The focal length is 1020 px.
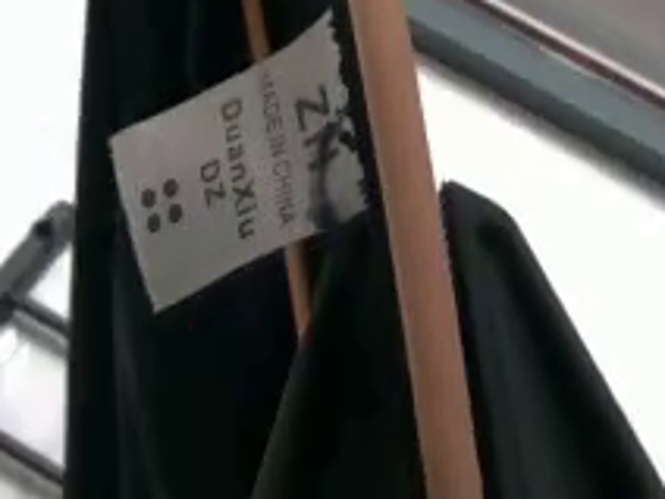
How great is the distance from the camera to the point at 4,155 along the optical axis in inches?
53.75

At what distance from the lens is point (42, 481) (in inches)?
45.51

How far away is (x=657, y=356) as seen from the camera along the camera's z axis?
1422 millimetres

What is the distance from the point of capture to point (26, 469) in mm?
1162
